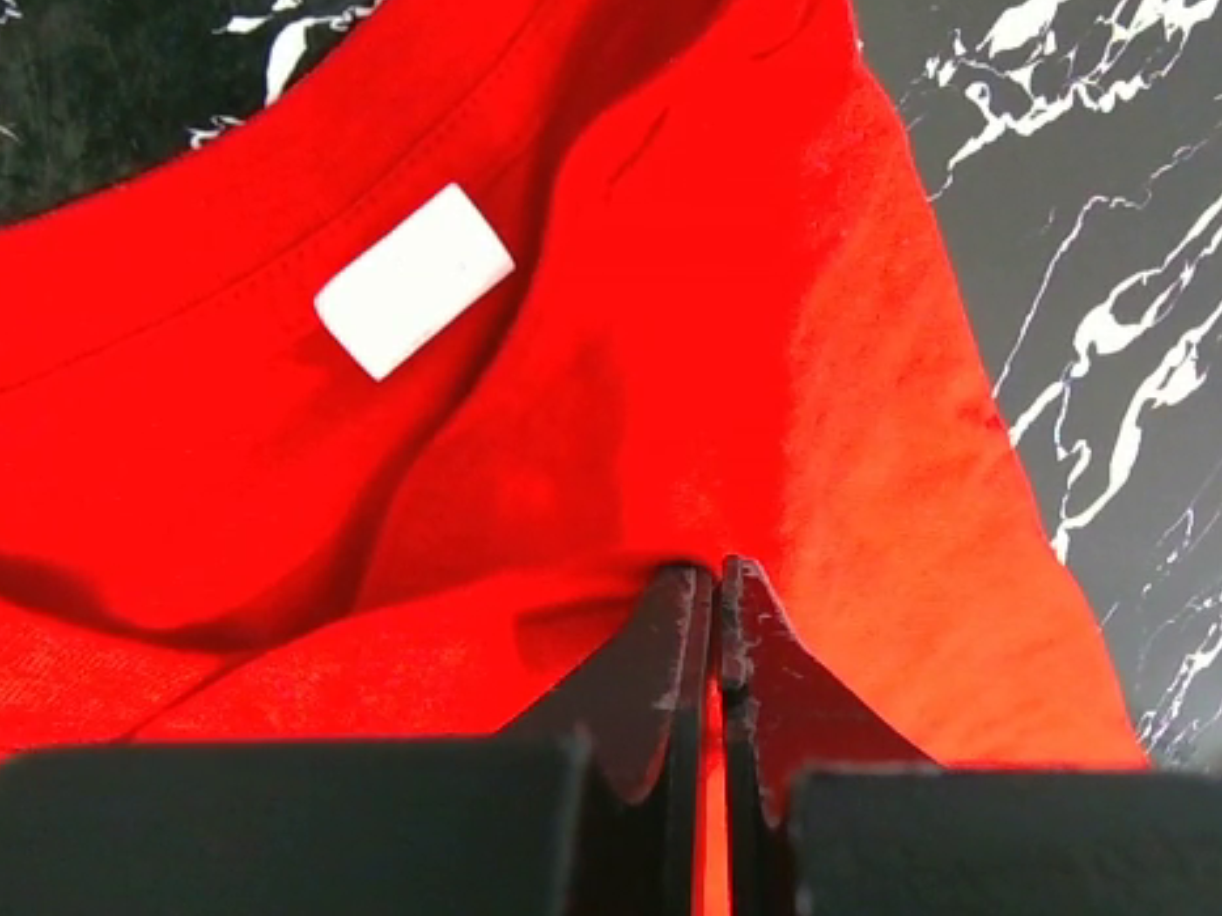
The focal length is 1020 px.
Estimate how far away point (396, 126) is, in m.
0.14
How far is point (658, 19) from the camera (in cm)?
14.8
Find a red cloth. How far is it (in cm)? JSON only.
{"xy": [171, 529], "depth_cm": 13.7}
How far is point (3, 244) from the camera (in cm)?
11.7
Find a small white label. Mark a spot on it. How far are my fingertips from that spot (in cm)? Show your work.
Where the fingertips would meet: pixel (718, 582), depth ≈ 14.9 cm
Small white label: pixel (446, 257), depth ≈ 14.2 cm
Ahead = object depth - fingertip depth = 14.2 - 14.9 = -0.7 cm
Right of the fingertips ≈ -3.8 cm
Down from the fingertips ≈ -4.6 cm
Total distance = √(ahead² + right² + down²) = √((-0.7)² + (-3.8)² + (-4.6)²) = 6.0 cm
